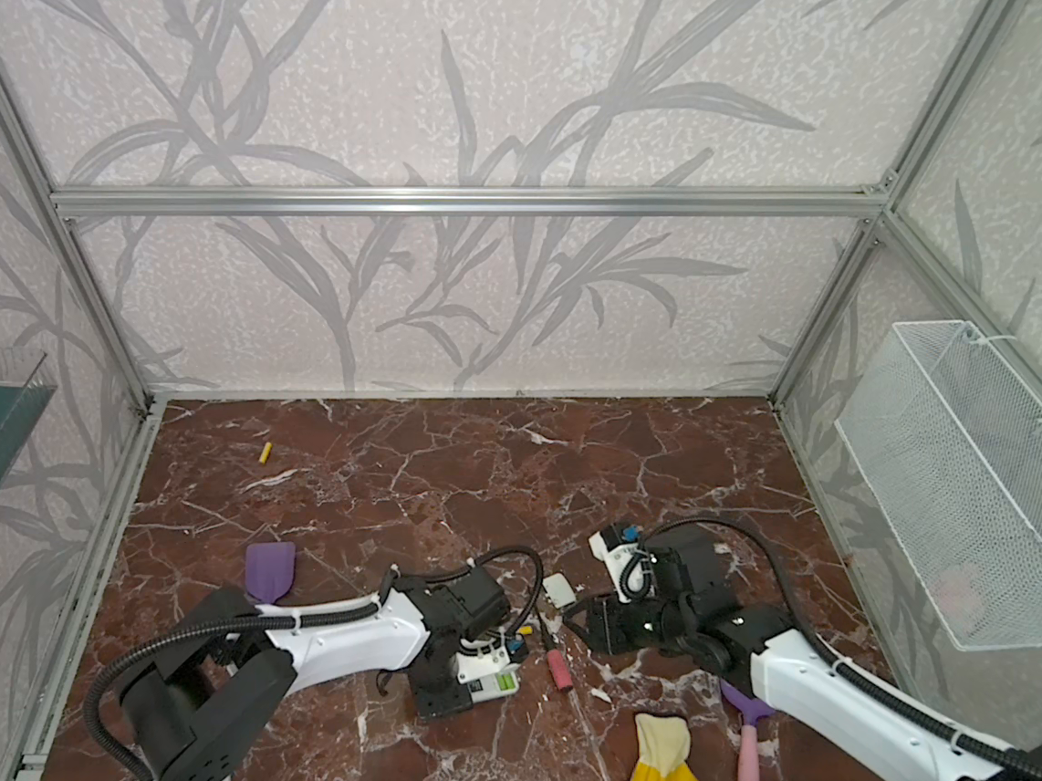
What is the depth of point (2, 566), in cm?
90.2
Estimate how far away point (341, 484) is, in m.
1.12
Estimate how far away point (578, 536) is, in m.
1.05
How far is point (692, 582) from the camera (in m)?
0.67
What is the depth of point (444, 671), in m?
0.75
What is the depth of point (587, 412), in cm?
123.6
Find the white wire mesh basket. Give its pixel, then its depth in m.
(1004, 525), 0.652 m
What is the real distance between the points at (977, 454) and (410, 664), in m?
0.61
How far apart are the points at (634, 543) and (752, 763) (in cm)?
32.2
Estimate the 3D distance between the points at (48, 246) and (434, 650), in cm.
83.4
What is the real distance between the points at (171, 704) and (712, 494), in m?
0.91
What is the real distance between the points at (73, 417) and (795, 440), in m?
1.26
